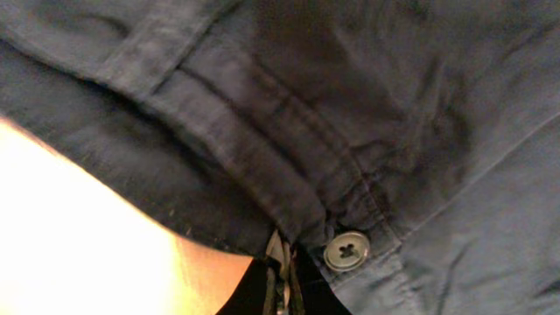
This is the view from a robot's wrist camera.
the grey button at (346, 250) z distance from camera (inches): 4.7
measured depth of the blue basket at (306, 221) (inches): not in view
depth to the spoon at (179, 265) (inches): not in view
